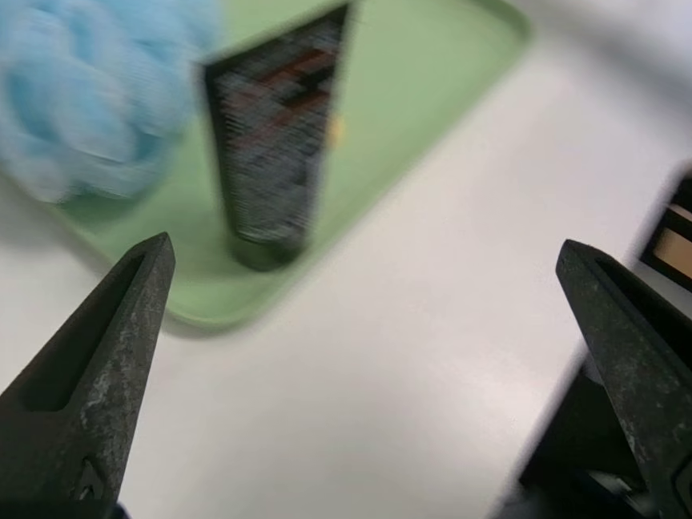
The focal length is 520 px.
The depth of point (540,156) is 36.7 cm.
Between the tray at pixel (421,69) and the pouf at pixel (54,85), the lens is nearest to the pouf.
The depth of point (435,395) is 26.1 cm.
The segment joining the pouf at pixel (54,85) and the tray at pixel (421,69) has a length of 26.8 cm.
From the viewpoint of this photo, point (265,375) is 24.8 cm away.
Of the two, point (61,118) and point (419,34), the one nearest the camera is point (61,118).
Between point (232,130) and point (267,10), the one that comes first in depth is point (232,130).
